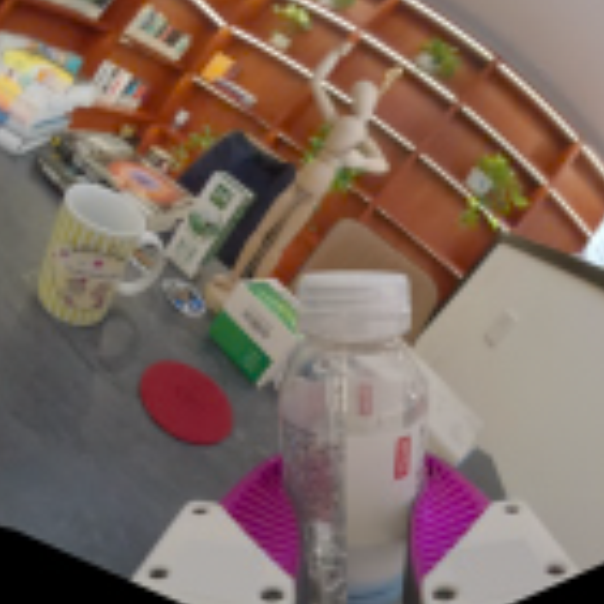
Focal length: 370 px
Comparing the red round coaster near x=177, y=391 with point x=439, y=194, the nearer to the camera is the red round coaster near x=177, y=391.
The distance between the lens and the pale cup near x=96, y=250 is 24.5 cm.
The distance between the lens and point x=447, y=62 is 184.8 cm.
For point x=503, y=117 versus point x=70, y=203, closer to the camera is point x=70, y=203.
A straight line from the pale cup near x=96, y=250 to the red round coaster near x=177, y=391 would be 13.3 cm long.
The camera is separated from point x=263, y=541 by 8.2 cm.
